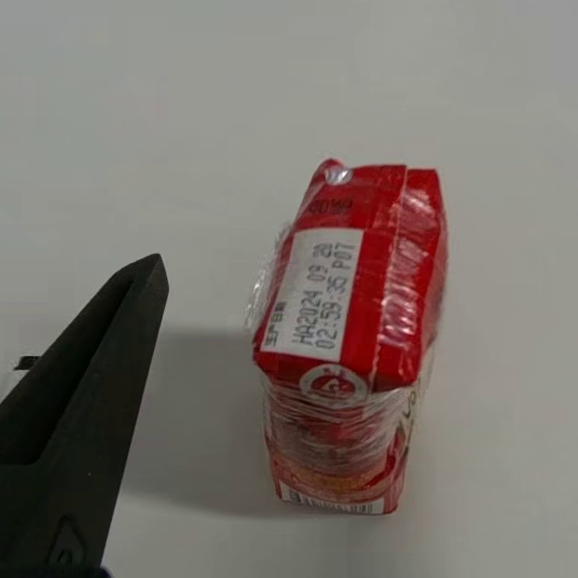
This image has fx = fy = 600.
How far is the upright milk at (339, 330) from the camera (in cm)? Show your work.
True size: about 3.0 cm
Opposite edges: (260, 313), (429, 350)
Size in the image = sqrt((429 - 260)^2 + (350 - 313)^2) = 173 px
Depth = focal length * true size / size in the image = 600 * 3.0 / 173 = 10.4 cm
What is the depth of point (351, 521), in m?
0.164
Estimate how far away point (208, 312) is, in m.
0.199
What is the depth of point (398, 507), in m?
0.166
